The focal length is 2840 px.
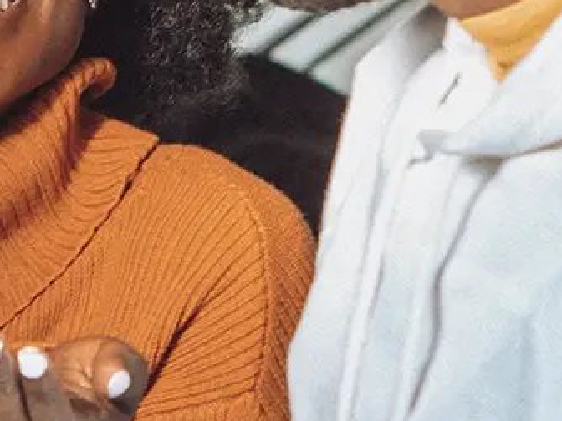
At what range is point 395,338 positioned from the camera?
1.42 metres

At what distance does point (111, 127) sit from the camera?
1.79m

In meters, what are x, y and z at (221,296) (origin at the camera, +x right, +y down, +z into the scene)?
(-0.04, 0.05, 1.72)

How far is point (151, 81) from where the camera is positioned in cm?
194

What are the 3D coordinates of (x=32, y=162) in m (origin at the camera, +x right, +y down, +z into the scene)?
(-0.15, -0.03, 1.72)

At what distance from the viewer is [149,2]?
1918 millimetres

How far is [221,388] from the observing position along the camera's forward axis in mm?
1721

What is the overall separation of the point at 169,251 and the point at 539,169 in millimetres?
481

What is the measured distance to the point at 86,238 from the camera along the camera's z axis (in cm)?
173

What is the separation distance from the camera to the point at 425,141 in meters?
1.35

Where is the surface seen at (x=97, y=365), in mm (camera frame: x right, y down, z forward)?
(-96, 82, 1502)

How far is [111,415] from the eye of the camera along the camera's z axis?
4.97 feet

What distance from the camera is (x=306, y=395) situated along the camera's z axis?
1.52 metres
